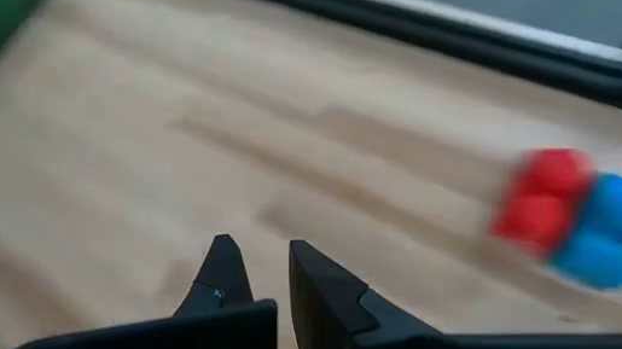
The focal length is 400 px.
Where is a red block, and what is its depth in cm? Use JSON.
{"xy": [552, 182], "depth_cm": 23.0}
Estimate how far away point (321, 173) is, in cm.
30.7
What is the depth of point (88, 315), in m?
0.328
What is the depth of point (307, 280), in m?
0.085
